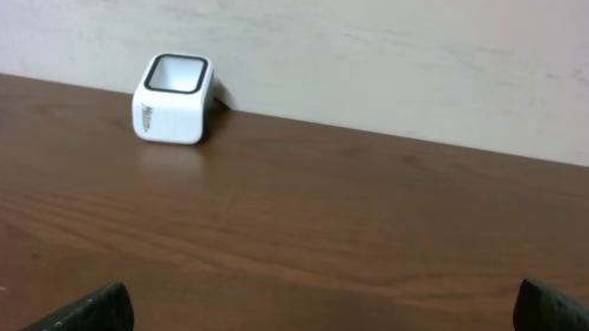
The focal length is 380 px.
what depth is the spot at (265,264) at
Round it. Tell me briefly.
Maybe 0.33 m.
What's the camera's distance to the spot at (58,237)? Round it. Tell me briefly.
Depth: 0.34 m.
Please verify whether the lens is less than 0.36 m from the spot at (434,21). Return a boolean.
False
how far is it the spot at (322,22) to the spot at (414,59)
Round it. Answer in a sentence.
The distance is about 0.14 m.
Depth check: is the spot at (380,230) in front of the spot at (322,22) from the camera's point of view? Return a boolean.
True
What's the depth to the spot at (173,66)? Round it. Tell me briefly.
Looks like 0.53 m.
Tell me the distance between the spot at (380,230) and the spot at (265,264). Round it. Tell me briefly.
Estimated: 0.13 m.
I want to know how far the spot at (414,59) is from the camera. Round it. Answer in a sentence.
Its depth is about 0.55 m.
